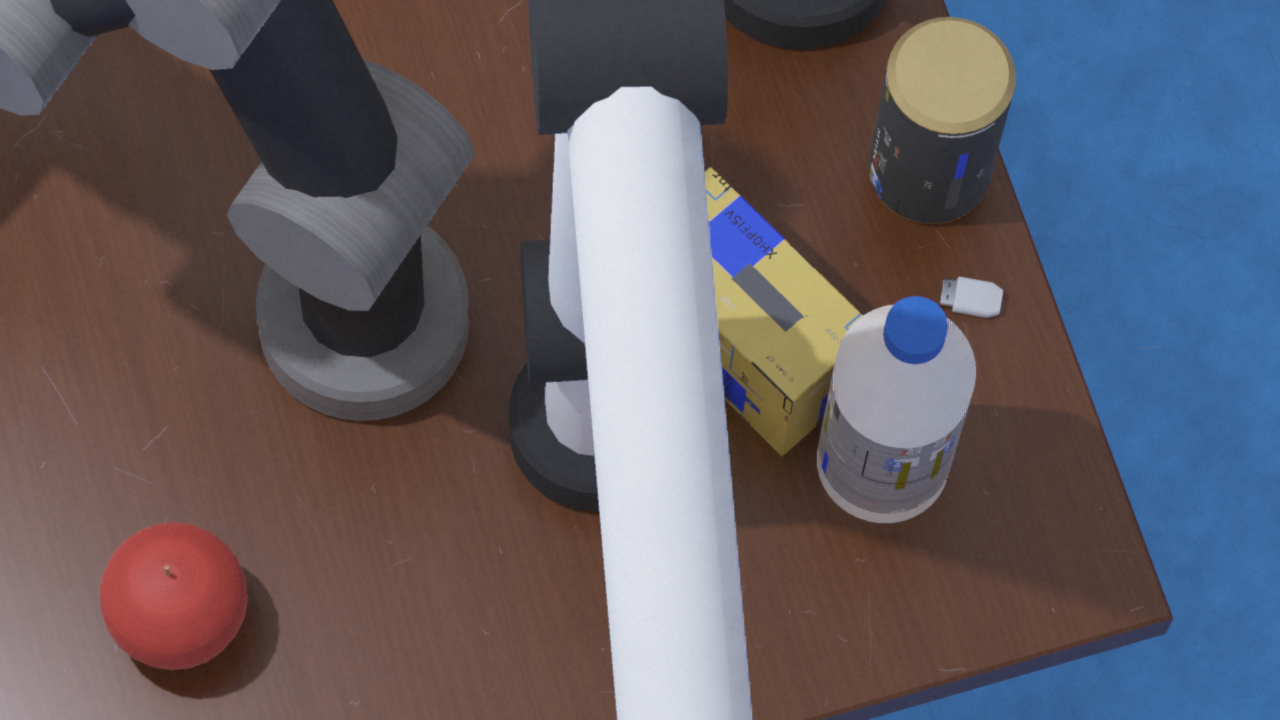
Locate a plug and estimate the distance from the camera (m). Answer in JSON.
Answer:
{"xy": [971, 297], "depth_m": 2.101}

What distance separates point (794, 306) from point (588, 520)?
0.157 meters

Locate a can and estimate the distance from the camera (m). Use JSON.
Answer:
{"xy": [940, 119], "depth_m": 2.012}

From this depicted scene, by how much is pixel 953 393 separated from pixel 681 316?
41.4 centimetres

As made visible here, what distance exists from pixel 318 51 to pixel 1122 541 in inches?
20.85

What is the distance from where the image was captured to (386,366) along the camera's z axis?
2046mm

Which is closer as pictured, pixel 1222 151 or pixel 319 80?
pixel 319 80

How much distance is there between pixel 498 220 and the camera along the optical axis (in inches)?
83.35

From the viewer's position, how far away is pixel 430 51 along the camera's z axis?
2.153m

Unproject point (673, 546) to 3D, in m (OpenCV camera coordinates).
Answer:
(0.013, 0.072, 1.536)

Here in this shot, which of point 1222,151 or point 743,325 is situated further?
point 1222,151

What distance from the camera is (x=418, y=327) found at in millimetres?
2055

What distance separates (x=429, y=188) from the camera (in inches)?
75.00

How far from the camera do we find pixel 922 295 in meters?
2.108

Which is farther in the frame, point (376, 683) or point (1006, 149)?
point (1006, 149)

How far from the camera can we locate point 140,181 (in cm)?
211.9

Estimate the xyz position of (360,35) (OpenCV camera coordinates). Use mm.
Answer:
(-152, -176, 2156)

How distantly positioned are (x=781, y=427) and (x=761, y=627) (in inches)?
4.06

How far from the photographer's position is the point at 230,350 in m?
2.085
